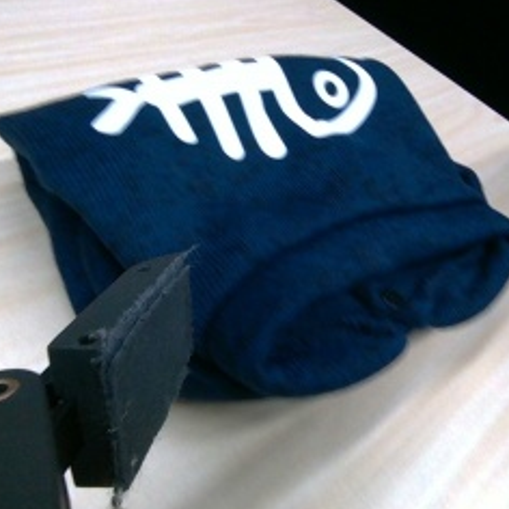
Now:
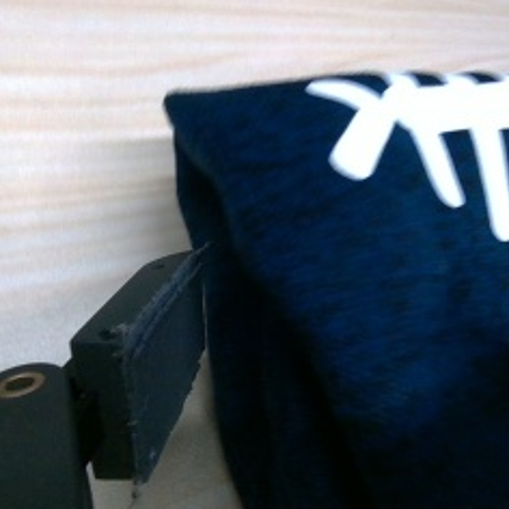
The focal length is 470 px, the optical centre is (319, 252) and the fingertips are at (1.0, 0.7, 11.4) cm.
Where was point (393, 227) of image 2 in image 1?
[150, 160]
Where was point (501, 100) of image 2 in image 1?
[221, 78]
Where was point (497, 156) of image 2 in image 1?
[222, 112]
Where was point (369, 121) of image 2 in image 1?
[124, 105]
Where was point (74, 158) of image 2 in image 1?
out of view
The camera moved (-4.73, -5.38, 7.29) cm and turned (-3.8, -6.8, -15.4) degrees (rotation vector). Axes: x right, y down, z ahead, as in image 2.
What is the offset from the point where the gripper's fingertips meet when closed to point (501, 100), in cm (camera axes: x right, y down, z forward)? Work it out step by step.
Match in image 1: (221, 78)
Lens distortion: small
Corrected for the turn = (221, 78) rotated by (3.8, 6.8, 15.4) degrees = (330, 31)
Shift in x = 330 - 501 = -171 px
Pixels from centre = 330 - 319 = 11 px
Depth = (focal length * move right - pixels from centre * move ahead) / shift = (470 * (-4.73) - 11 * 7.29) / (-171) = (-2223.1 - 80.19) / (-171) = -2303.29 / (-171) = 13.5 cm
Right of the camera = (x - centre x) * depth / focal length = (501 - 319) * 13.5 / 470 = 5.2 cm
Down from the camera = (y - centre y) * depth / focal length = (100 - 252) * 13.5 / 470 = -4.4 cm
From the fingertips = (right, down, depth) - fingertips = (5.2, -4.4, 13.5) - (1.0, 0.7, 11.4) = (4.2, -5.1, 2.1) cm
Between the fingers? no
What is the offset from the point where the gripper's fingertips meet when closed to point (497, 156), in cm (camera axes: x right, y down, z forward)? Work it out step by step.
Match in image 1: (222, 112)
Lens distortion: small
Corrected for the turn = (222, 112) rotated by (3.8, 6.8, 15.4) degrees = (322, 66)
Shift in x = 322 - 497 = -175 px
Pixels from centre = 322 - 319 = 3 px
Depth = (focal length * move right - pixels from centre * move ahead) / shift = (470 * (-4.73) - 3 * 7.29) / (-175) = (-2223.1 - 21.87) / (-175) = -2244.97 / (-175) = 12.8 cm
Right of the camera = (x - centre x) * depth / focal length = (497 - 319) * 12.8 / 470 = 4.8 cm
Down from the camera = (y - centre y) * depth / focal length = (156 - 252) * 12.8 / 470 = -2.6 cm
From the fingertips = (right, down, depth) - fingertips = (4.8, -2.6, 12.8) - (1.0, 0.7, 11.4) = (3.8, -3.3, 1.4) cm
Between the fingers? no
